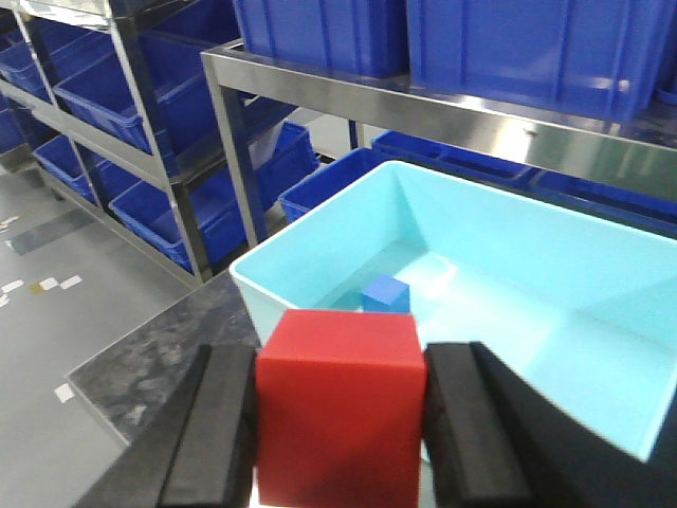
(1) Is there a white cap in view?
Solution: no
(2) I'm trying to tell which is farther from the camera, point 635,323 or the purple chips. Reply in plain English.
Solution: The camera can't see the purple chips from here.
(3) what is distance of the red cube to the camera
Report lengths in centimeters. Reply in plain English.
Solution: Roughly 10.5 cm.
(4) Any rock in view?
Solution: no
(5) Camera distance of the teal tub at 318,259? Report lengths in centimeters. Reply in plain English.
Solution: The depth is 50.9 cm.
